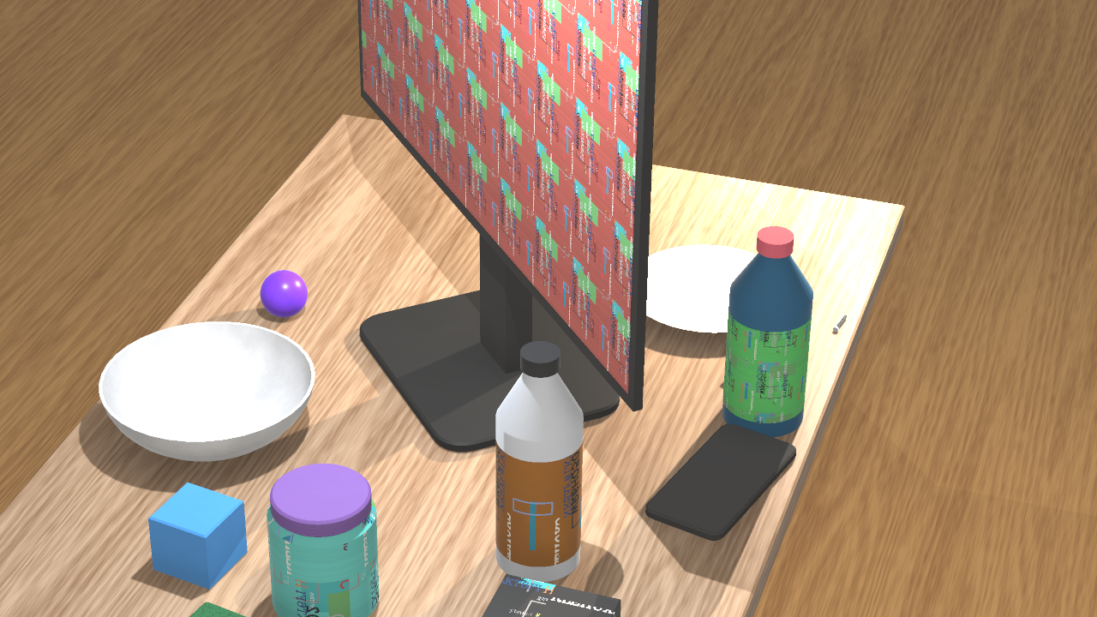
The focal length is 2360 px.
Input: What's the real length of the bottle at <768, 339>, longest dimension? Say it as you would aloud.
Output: eighteen centimetres
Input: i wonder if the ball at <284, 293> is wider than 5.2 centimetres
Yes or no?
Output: no
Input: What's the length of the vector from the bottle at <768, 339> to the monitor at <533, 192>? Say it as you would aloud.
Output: twenty-four centimetres
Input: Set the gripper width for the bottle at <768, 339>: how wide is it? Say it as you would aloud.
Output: seven centimetres
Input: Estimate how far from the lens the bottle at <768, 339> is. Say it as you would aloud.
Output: one hundred ninety-four centimetres
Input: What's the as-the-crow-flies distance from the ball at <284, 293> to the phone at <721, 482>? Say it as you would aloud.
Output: forty-five centimetres
